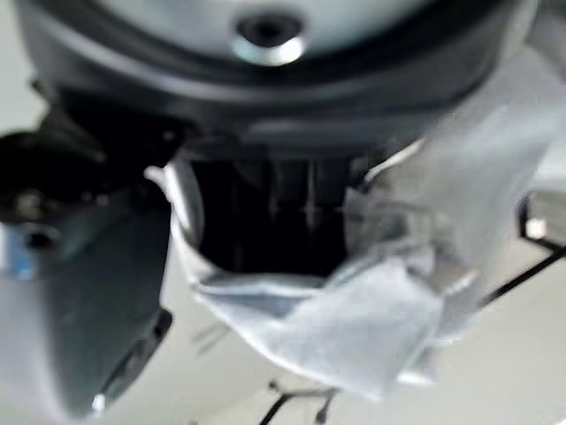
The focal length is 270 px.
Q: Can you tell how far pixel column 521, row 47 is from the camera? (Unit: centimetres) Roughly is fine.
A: 16 centimetres
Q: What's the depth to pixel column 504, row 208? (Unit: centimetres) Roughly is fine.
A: 13 centimetres
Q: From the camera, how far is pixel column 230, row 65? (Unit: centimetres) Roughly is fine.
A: 5 centimetres
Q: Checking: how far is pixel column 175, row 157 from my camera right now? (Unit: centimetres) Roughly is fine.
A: 7 centimetres
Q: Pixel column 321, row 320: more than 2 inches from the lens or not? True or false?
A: true
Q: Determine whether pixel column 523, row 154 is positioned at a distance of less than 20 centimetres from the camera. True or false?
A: true
